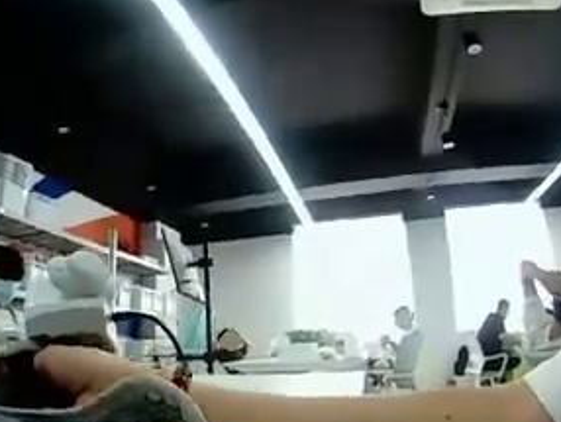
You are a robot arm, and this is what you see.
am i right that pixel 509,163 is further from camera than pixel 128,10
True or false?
True
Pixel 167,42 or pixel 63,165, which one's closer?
Pixel 167,42
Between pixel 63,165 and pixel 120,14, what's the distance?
Approximately 2.10 m
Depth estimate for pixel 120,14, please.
Approximately 2.48 m
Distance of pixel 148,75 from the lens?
Approximately 3.13 m
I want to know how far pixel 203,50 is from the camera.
Approximately 2.36 m
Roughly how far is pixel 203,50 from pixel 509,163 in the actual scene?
Approximately 4.35 m
